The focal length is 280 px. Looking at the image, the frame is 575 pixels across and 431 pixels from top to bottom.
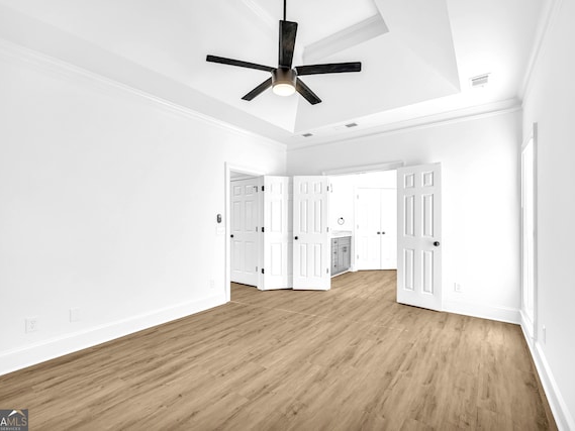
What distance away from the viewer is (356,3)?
2.95 m

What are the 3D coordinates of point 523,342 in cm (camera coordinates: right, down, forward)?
(255, 137, 301)

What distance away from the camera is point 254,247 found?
547 centimetres

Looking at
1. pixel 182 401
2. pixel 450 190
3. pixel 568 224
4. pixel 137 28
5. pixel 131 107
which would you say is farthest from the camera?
pixel 450 190

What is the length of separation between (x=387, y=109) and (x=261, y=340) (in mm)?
3344

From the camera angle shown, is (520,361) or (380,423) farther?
(520,361)

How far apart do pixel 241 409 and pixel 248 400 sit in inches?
4.2

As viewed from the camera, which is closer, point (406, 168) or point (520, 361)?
point (520, 361)

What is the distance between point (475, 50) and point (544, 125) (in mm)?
894

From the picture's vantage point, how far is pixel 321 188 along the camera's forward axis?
5263mm

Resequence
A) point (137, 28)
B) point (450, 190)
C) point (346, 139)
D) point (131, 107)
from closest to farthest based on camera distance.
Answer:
point (137, 28) < point (131, 107) < point (450, 190) < point (346, 139)

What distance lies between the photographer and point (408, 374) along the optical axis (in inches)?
93.1

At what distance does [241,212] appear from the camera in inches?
224

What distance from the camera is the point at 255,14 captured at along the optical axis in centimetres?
303

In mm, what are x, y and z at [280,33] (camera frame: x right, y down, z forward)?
(-58, -1493, 2287)

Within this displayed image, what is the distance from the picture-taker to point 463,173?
13.0ft

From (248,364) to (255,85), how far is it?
3.30 m

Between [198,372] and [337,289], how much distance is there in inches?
134

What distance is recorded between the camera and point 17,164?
2.47 metres

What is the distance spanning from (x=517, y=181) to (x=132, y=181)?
15.7ft

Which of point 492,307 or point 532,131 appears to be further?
point 492,307

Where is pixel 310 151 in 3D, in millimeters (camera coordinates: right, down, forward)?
(464, -1273, 5575)

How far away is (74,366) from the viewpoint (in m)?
2.48
